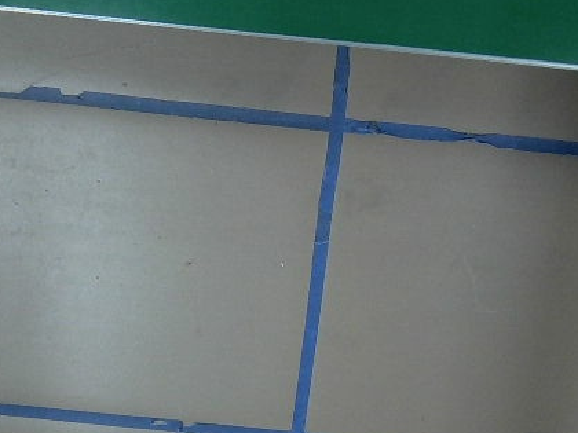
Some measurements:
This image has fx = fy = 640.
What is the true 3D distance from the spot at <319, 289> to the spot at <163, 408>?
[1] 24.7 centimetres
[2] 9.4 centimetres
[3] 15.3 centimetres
[3]
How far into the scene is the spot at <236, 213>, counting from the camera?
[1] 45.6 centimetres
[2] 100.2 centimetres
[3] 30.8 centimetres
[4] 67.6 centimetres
[1]
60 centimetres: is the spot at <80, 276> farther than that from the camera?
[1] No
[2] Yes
[1]
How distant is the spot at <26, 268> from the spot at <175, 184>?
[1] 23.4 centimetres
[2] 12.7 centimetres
[2]
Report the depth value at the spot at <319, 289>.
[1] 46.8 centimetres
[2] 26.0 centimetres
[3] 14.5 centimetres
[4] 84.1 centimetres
[1]
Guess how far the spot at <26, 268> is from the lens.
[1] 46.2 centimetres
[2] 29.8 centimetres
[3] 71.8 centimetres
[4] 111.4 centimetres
[1]
